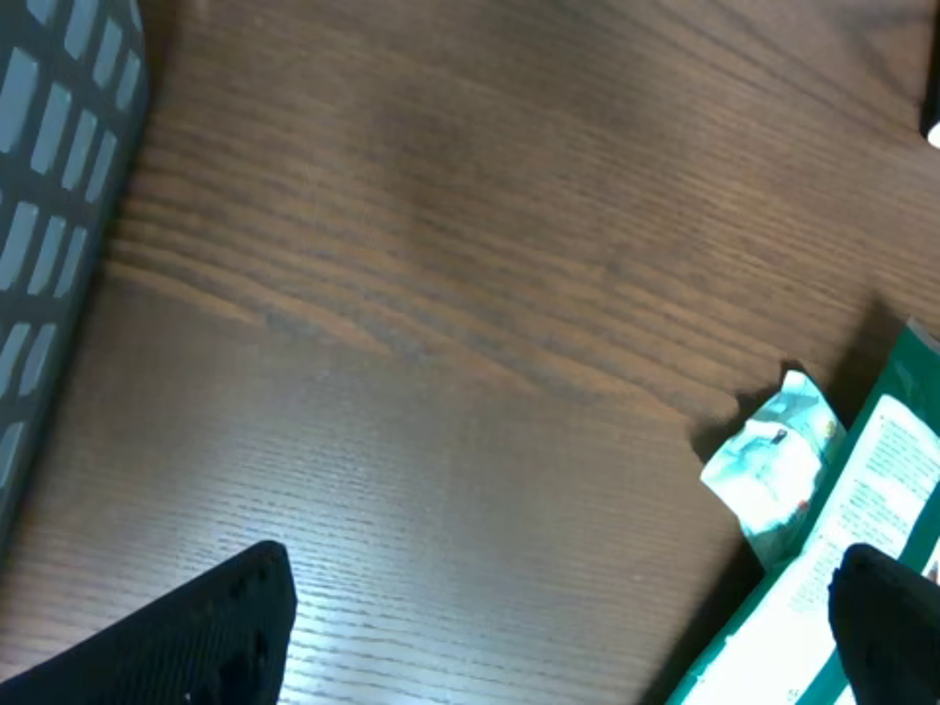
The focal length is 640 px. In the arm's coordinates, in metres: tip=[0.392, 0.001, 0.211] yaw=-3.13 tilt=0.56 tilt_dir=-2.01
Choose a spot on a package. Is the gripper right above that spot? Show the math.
Package: pixel (933, 490)
Spot straight below the gripper: (430, 438)
Offset right in the image ≈ 0.252 m
Offset up in the image ≈ -0.026 m
Image right, in the arm's axes = (cos(yaw), sin(yaw)) = (cos(-3.13), sin(-3.13)) = (-1.000, -0.012)
Image up, in the arm's axes = (-sin(yaw), cos(yaw)) = (0.012, -1.000)
Move = offset right * image right + offset up * image up = 0.252 * (-1.000, -0.012) + (-0.026) * (0.012, -1.000) = (-0.252, 0.023) m
New position = tip + move = (0.392, 0.001) + (-0.252, 0.023) = (0.140, 0.024) m
Distance to move = sqrt((-0.252)^2 + 0.023^2) = 0.253 m
Lined up (within 0.02 m)? 0.253 >= 0.02, so no
